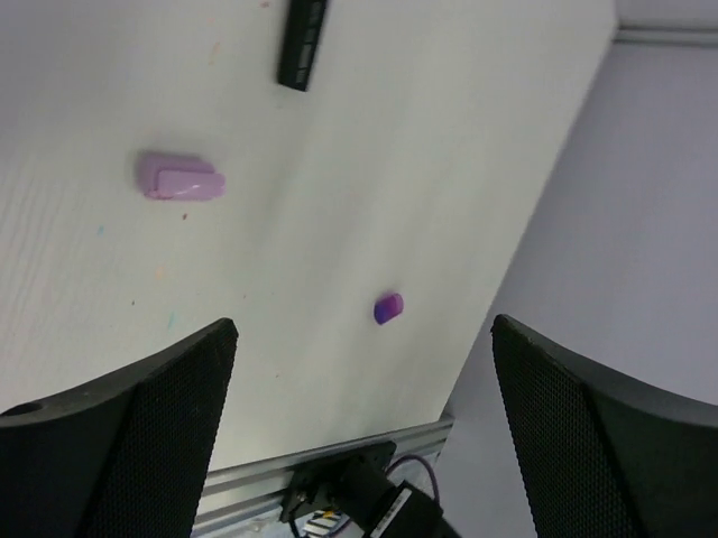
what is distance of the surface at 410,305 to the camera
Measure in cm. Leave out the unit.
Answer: 52.3
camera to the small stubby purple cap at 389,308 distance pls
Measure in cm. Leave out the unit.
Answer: 46.9
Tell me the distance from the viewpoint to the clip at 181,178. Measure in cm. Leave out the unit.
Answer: 24.9
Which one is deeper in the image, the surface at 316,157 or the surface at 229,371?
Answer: surface at 316,157
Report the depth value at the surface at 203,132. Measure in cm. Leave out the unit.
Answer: 26.3
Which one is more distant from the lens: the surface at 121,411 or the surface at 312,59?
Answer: surface at 312,59
